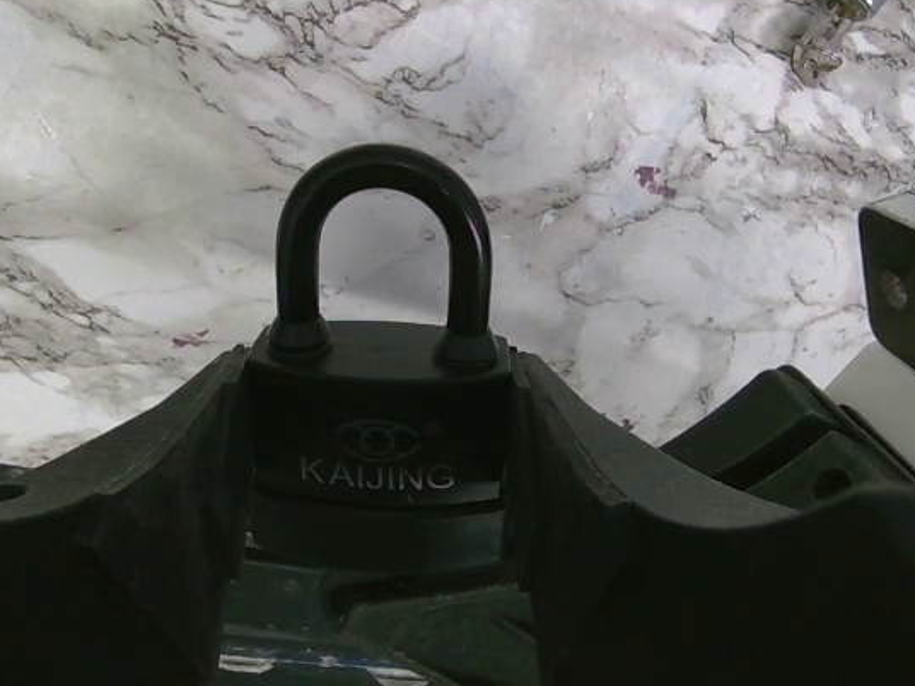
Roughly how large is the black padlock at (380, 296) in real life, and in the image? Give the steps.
Physical size: about 8.2 cm
Edges: (380, 145), (380, 570)
Size in pixels = 570 - 145 = 425 px
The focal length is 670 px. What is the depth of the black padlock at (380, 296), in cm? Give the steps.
Distance from the camera = focal length * physical size / size in pixels = 670 * 8.2 / 425 = 12.9 cm
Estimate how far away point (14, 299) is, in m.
0.240
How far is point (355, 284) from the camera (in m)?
0.272
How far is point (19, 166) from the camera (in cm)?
22.1
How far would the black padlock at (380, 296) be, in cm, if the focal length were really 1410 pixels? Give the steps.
Distance from the camera = focal length * physical size / size in pixels = 1410 * 8.2 / 425 = 27.2 cm
